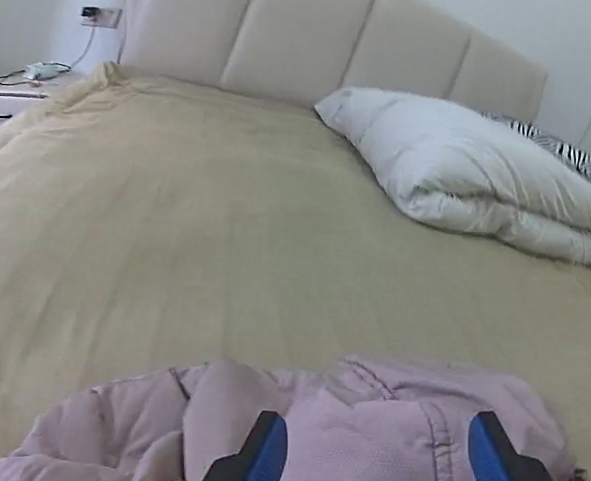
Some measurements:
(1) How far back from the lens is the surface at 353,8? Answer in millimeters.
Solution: 1389 mm
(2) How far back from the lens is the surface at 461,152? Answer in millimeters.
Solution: 828 mm
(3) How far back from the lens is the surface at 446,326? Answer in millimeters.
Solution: 532 mm
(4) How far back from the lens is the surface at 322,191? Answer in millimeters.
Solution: 834 mm
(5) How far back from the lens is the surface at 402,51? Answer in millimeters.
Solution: 1460 mm
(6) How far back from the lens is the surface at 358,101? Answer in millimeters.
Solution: 1233 mm
